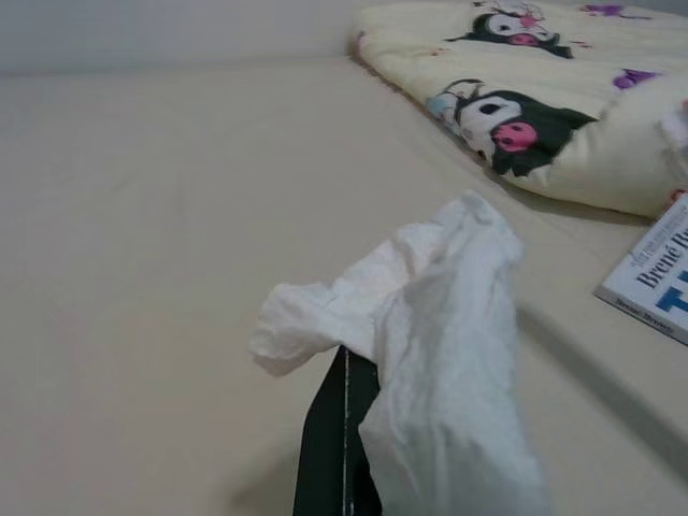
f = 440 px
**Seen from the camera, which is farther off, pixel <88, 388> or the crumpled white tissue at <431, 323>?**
pixel <88, 388>

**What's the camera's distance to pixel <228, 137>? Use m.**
0.558 m

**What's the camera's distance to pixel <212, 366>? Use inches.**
11.1 in

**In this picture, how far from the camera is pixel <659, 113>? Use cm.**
38.2 cm

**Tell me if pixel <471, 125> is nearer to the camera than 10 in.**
no

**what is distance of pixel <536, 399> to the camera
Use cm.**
26.8 cm

